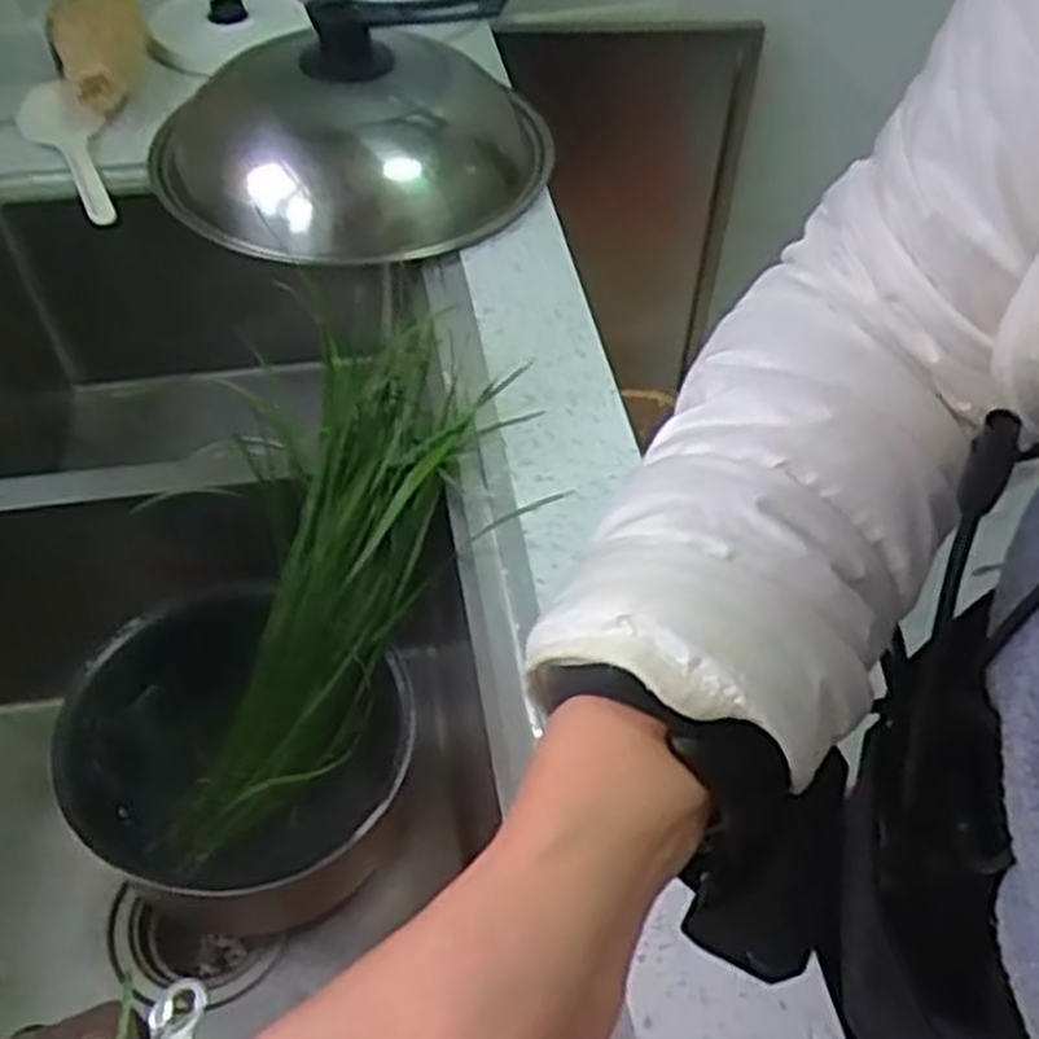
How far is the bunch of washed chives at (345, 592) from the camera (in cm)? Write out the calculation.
Edge pixels: (424, 321), (229, 846)
Real span ≈ 35.5 cm
Apparent span = √((424 - 229)² + (846 - 321)²) = 560 px
Focal length ≈ 1020 px
Depth = focal length · real span / apparent span = 1020 · 35.5 / 560 = 64.7 cm
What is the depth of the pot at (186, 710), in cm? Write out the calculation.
Edge pixels: (50, 753), (413, 753)
Real span ≈ 23.5 cm
Apparent span = 413 - 50 = 363 px
Depth = focal length · real span / apparent span = 1020 · 23.5 / 363 = 66.0 cm
